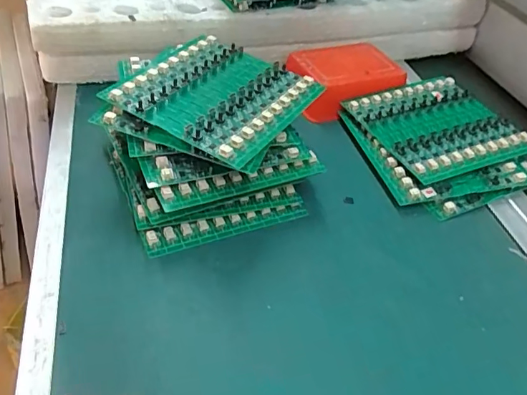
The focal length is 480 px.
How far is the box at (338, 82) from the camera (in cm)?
55.0
